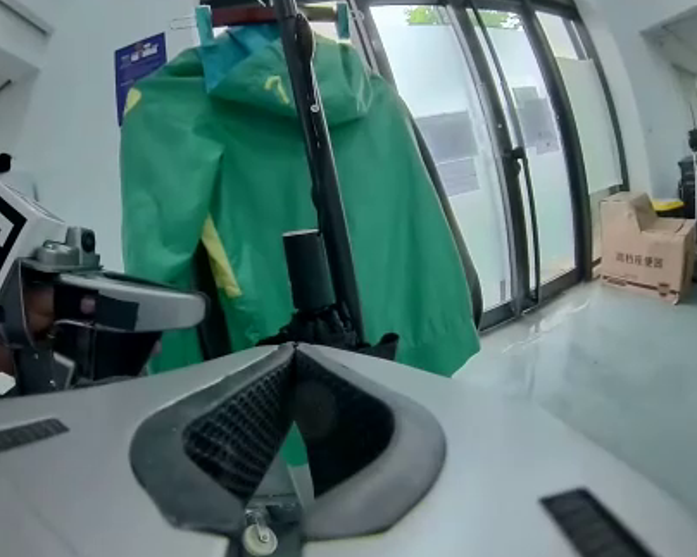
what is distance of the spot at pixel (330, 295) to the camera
Close to 22.7 centimetres.
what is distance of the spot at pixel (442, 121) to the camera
Close to 151.7 centimetres.
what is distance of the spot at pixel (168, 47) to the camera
Close to 74.0 centimetres.
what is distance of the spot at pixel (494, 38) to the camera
Close to 143.9 centimetres.
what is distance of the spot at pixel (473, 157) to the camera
Close to 164.1 centimetres.
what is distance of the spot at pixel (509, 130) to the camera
Close to 164.9 centimetres.
